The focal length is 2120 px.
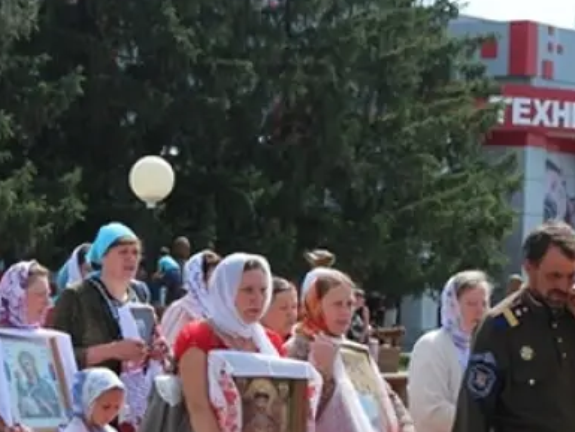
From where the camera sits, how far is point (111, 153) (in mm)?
37776

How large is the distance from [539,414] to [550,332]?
32 centimetres

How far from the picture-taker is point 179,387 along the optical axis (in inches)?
339

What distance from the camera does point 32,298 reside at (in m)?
9.89

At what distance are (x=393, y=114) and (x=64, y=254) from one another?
30.0 feet

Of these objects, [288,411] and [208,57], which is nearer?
[288,411]

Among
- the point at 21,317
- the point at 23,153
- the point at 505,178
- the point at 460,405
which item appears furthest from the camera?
the point at 505,178

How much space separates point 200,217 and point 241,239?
3.86 ft

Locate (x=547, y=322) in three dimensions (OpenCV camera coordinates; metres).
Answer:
(0.98, 0.40, 7.95)

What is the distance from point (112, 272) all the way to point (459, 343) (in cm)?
200

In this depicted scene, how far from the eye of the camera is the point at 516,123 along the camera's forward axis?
53683 mm

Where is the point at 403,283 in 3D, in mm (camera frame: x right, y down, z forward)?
(2296, 1324, 41742)

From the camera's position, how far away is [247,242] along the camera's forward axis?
128ft

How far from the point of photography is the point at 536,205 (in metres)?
54.7

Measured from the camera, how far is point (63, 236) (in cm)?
3505

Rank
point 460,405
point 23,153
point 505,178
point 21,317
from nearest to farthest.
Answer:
point 460,405
point 21,317
point 23,153
point 505,178

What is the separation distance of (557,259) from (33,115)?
1053 inches

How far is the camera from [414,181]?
137 feet

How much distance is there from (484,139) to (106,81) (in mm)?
10990

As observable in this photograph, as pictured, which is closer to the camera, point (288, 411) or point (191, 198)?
point (288, 411)

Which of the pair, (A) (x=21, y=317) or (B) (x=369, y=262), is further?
(B) (x=369, y=262)

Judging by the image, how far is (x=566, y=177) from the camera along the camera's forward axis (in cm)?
5644

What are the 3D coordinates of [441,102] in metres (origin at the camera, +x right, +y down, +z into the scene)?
(3.13, -2.31, 43.26)
